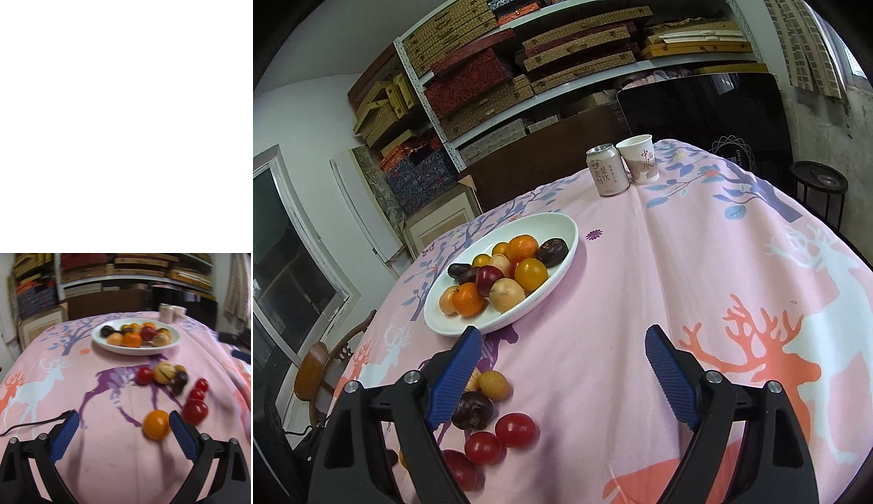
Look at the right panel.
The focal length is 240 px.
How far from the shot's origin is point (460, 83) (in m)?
0.82

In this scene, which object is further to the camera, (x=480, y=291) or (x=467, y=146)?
(x=467, y=146)

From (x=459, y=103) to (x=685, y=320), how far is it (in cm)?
125.9

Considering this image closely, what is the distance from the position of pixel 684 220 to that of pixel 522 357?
9.79 inches

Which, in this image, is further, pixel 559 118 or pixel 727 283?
pixel 559 118

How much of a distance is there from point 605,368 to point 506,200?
1178mm

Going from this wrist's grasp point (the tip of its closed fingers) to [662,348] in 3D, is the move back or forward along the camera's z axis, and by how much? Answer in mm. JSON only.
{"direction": "back", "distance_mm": 39}

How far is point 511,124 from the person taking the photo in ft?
3.55

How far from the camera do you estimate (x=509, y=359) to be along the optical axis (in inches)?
8.86

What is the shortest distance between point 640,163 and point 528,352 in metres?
0.36

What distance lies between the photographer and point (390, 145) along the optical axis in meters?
1.15

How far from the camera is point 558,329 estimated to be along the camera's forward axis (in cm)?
23.3

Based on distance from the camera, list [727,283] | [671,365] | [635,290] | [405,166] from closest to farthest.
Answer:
[671,365], [727,283], [635,290], [405,166]

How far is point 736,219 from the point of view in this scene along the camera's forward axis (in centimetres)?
22.7

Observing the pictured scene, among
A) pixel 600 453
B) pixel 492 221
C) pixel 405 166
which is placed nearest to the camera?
pixel 600 453

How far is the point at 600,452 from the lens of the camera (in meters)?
0.12

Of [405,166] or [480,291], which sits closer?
[480,291]

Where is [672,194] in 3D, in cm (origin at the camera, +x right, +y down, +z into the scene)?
(17.0, -11.1, 33.7)

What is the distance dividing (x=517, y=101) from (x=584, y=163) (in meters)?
0.47

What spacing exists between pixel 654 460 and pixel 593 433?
0.162ft

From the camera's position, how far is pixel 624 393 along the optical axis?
0.496 feet

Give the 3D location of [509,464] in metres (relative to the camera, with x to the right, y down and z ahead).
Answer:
(-0.043, 0.156, 0.134)

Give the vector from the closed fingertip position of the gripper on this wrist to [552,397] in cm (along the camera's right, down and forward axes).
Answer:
(-1.1, 7.2, 4.6)

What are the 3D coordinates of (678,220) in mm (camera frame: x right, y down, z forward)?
(145, -57, 278)

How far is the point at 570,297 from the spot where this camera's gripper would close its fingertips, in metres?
0.13

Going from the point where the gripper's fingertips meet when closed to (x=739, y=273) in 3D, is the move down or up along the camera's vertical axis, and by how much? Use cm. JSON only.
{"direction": "up", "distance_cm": 2.9}

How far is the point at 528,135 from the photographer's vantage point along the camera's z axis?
3.493 ft
